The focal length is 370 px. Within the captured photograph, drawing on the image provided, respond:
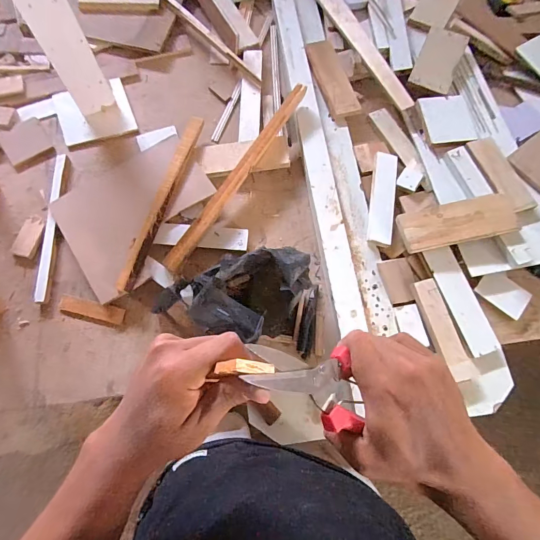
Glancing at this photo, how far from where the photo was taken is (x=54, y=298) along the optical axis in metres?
0.699

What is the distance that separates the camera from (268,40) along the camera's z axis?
95.2 centimetres

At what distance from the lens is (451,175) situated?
2.592 feet

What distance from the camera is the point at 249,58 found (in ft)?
2.968

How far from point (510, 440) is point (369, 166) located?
4.580ft

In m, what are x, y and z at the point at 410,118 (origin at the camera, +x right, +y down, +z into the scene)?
(0.326, -0.350, 0.847)

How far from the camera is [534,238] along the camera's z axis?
71.6 cm

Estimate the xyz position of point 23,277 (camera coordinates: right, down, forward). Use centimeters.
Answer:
(-48.4, 1.5, 71.8)

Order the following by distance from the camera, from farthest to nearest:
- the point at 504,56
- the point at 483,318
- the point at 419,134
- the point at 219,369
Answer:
the point at 504,56 → the point at 419,134 → the point at 483,318 → the point at 219,369

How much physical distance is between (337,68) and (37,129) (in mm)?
720

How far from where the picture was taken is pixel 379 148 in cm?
83.8

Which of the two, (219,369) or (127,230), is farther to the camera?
(127,230)

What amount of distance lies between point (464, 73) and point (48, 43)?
2.980 ft

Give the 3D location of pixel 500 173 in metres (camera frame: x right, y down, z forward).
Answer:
(0.487, -0.205, 0.774)

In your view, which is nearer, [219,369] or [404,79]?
[219,369]

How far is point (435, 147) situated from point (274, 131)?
1.191 ft

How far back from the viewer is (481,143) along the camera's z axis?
0.796 metres

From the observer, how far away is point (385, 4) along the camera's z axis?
0.957 metres

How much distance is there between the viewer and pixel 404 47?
91.2cm

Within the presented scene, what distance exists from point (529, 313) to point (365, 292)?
1.091ft

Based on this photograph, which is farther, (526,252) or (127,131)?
(127,131)

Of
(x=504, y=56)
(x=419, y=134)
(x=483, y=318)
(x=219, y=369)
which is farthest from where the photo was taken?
(x=504, y=56)

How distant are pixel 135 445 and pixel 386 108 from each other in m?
0.880
